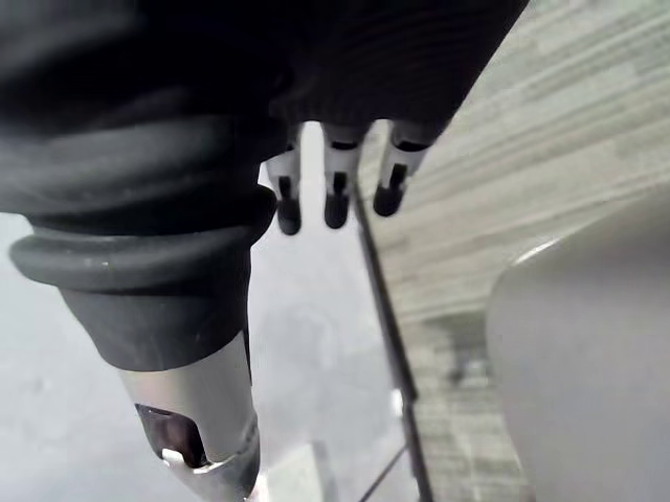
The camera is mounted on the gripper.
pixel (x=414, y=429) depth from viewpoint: 58.7cm
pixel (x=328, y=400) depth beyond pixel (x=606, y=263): 24.6cm
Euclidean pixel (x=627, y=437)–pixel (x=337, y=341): 34.6cm
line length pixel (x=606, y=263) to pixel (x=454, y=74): 15.7cm
